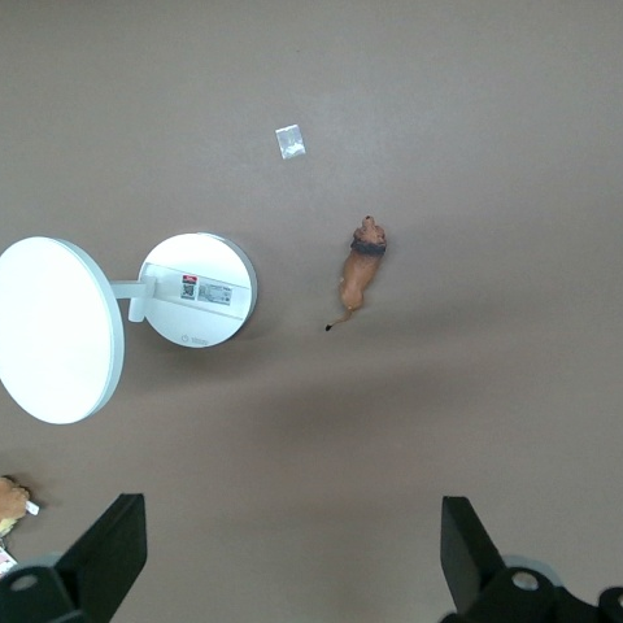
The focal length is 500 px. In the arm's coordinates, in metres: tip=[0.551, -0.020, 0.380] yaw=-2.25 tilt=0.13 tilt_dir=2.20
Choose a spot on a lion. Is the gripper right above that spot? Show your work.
Lion: at (361, 269)
Where the gripper would land: (329, 300)
Offset right in the picture: about 0.033 m
Offset up in the picture: about 0.038 m
Picture right, in the arm's axes = (cos(yaw), sin(yaw)) = (cos(-2.25), sin(-2.25)) = (-0.628, -0.778)
Picture up, in the arm's axes = (-sin(yaw), cos(yaw)) = (0.778, -0.628)
Move = offset right * picture right + offset up * picture up = 0.033 * (-0.628, -0.778) + 0.038 * (0.778, -0.628) = (0.009, -0.050) m
Goal = tip + move = (0.551, -0.020) + (0.009, -0.050) = (0.560, -0.070) m
Length of the move = sqrt(0.009^2 + (-0.050)^2) = 0.051 m
Lined up (within 0.02 m)? 0.051 >= 0.02, so no
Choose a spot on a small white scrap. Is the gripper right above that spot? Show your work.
Small white scrap: at (290, 143)
Where the gripper would land: (329, 300)
Offset right in the picture: about -0.037 m
Offset up in the picture: about 0.163 m
Picture right, in the arm's axes = (cos(yaw), sin(yaw)) = (cos(-2.25), sin(-2.25)) = (-0.628, -0.778)
Picture up, in the arm's axes = (-sin(yaw), cos(yaw)) = (0.778, -0.628)
Move = offset right * picture right + offset up * picture up = -0.037 * (-0.628, -0.778) + 0.163 * (0.778, -0.628) = (0.150, -0.074) m
Goal = tip + move = (0.551, -0.020) + (0.150, -0.074) = (0.701, -0.094) m
Length of the move = sqrt(0.150^2 + (-0.074)^2) = 0.167 m
Lined up (within 0.02 m)? 0.167 >= 0.02, so no
